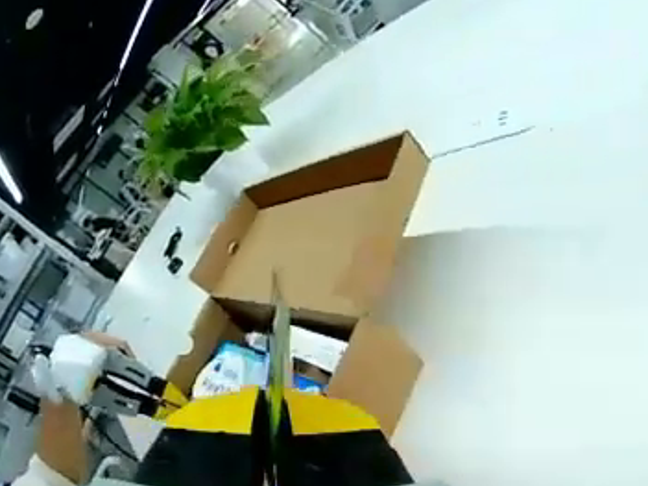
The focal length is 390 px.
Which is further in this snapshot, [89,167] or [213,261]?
[89,167]

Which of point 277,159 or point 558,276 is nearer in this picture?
point 558,276

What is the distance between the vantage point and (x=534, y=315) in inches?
10.73

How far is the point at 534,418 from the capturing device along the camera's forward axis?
0.22 meters

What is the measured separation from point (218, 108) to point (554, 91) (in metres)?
0.65

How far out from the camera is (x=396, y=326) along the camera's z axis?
38.3cm

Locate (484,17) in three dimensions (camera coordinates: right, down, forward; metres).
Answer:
(0.316, -0.400, 0.588)

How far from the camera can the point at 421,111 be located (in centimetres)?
58.7

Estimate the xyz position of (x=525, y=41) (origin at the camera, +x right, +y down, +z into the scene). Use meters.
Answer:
(0.308, -0.280, 0.459)

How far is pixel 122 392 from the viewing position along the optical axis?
424 mm

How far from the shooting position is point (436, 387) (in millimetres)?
303

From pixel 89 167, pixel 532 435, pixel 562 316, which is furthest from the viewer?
pixel 89 167

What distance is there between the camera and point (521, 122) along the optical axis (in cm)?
39.5

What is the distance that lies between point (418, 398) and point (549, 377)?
11.6cm

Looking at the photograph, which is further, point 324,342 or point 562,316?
point 324,342

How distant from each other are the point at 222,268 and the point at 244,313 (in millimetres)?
98

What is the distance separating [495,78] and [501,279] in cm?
31.5

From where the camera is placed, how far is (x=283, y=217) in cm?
50.1

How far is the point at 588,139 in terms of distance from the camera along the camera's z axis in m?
0.31

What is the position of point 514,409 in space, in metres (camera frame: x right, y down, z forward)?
(0.142, 0.120, 0.240)

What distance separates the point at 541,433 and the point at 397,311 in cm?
20.5

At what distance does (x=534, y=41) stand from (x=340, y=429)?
56.6 cm

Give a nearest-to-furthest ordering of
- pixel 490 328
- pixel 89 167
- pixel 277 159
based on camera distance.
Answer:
pixel 490 328 → pixel 277 159 → pixel 89 167
